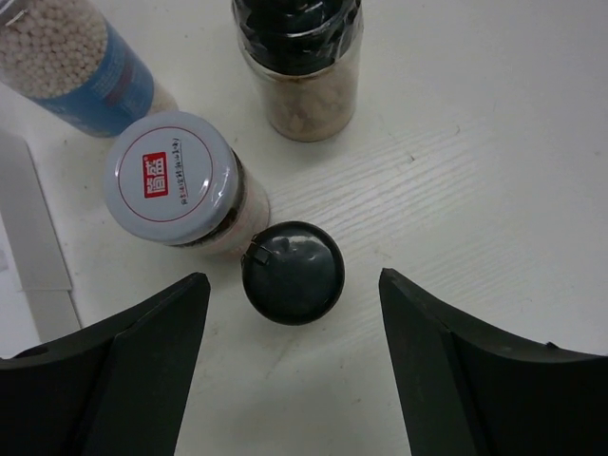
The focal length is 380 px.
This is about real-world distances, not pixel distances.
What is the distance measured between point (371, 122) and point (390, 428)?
203 millimetres

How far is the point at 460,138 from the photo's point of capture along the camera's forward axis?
0.26 m

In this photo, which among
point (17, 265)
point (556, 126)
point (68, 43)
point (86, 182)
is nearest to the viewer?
point (68, 43)

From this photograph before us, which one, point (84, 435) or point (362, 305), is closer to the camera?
point (84, 435)

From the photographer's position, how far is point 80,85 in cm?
18.4

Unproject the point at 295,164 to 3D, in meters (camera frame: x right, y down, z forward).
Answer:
(-0.007, -0.047, 0.262)

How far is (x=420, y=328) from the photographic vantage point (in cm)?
9.5

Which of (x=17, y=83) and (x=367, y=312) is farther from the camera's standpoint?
(x=367, y=312)

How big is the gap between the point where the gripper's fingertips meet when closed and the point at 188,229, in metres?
0.05

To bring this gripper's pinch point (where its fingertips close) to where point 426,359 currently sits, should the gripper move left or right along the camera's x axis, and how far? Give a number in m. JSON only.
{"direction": "right", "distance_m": 0.035}

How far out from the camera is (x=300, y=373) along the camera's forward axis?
24.0 centimetres

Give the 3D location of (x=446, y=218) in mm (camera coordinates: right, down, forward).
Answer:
(93, -8, 248)

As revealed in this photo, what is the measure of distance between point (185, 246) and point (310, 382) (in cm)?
12.3

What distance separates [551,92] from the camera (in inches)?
10.06

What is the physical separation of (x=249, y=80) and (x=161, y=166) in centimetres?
13.8

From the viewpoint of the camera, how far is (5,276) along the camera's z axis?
26.3cm

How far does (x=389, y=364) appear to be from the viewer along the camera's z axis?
0.24 meters

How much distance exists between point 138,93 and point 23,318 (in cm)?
17.7

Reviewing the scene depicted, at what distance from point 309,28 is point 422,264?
0.517ft

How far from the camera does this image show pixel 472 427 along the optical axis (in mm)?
66

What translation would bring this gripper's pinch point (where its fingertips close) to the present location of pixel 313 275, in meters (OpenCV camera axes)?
(0.009, 0.002, 0.030)

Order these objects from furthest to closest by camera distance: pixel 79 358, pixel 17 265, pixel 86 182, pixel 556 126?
pixel 86 182, pixel 556 126, pixel 17 265, pixel 79 358

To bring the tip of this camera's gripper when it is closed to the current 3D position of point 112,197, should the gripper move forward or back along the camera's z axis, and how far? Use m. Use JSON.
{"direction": "forward", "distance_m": 0.019}

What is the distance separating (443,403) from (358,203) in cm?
18.3

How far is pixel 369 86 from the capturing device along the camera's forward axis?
267mm

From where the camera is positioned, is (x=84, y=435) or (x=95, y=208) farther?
(x=95, y=208)

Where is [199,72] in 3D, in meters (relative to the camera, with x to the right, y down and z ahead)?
(-0.080, -0.119, 0.280)
